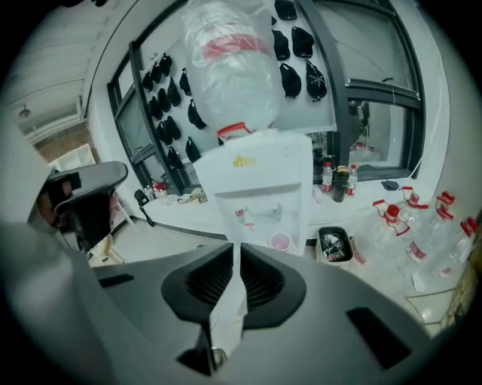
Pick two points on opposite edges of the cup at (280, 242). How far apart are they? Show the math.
Actual span ≈ 8.2 cm
Edges: (269, 242), (291, 242)
Apparent span = 291 - 269 = 22 px
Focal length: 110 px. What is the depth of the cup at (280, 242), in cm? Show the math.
Distance = focal length × actual span / apparent span = 110 × 8.2 / 22 = 41.0 cm
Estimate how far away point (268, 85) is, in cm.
20.9
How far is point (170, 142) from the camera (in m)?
1.067
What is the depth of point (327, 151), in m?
0.760
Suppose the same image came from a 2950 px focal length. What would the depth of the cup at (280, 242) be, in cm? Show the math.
Distance = focal length × actual span / apparent span = 2950 × 8.2 / 22 = 1099.5 cm
